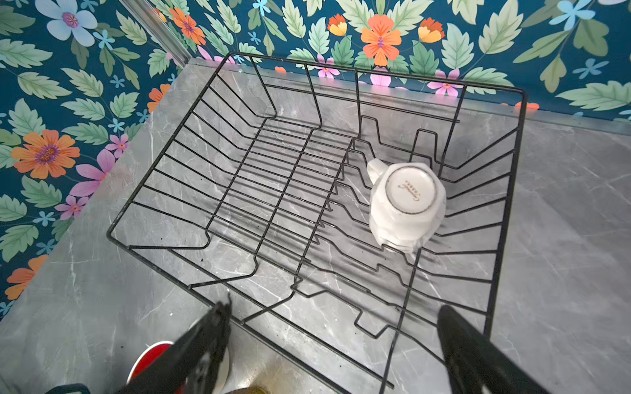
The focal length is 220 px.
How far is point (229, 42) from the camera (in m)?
0.54
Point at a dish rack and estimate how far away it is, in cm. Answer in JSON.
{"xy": [253, 190], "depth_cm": 41.6}
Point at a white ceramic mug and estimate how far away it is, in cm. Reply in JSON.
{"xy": [408, 196], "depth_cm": 20.6}
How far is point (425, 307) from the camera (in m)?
0.29
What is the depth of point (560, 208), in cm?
29.6
